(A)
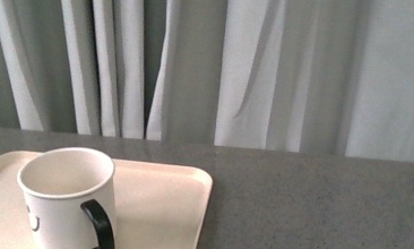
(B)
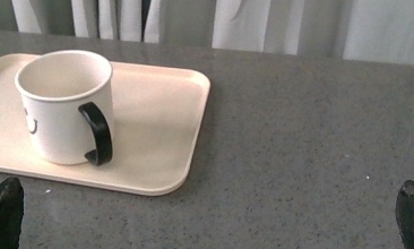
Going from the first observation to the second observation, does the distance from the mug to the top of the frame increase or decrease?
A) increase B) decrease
B)
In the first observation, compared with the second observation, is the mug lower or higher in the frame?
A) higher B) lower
B)
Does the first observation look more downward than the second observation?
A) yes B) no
B)
